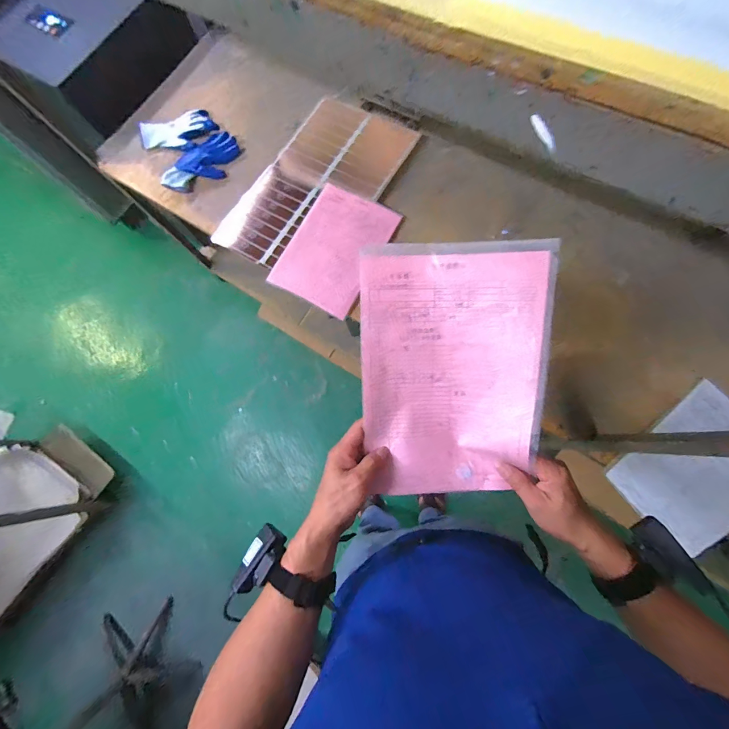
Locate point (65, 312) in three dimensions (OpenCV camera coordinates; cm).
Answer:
(-160.1, -27.9, 174.9)

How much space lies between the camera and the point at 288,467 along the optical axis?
1.459 m

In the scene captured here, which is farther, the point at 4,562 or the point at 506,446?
the point at 4,562

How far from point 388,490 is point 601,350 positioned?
0.590 meters

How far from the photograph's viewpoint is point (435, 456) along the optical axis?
42.8 cm

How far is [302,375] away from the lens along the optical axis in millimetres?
1530

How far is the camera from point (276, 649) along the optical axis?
322 mm

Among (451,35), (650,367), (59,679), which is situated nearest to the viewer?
(451,35)

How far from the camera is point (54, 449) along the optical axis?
4.681 ft

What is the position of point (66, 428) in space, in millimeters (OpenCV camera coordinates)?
(-1372, 294, 1502)

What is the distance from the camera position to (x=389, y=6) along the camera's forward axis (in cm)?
17.9

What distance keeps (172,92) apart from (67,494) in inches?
58.88

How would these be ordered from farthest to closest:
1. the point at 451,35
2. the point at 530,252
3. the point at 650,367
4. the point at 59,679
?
the point at 59,679 → the point at 650,367 → the point at 530,252 → the point at 451,35

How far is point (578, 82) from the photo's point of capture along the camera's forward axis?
0.536 feet

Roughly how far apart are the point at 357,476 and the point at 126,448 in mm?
1539

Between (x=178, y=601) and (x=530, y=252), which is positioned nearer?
(x=530, y=252)

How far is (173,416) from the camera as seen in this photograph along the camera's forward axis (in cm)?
154.5

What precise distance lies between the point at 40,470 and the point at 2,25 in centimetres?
144.5

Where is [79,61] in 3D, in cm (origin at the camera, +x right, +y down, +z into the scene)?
(-75.3, -80.1, 86.4)

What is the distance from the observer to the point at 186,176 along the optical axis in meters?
0.881

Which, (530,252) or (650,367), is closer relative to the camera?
(530,252)

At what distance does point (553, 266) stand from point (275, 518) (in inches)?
55.16

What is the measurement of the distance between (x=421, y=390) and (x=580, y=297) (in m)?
0.507
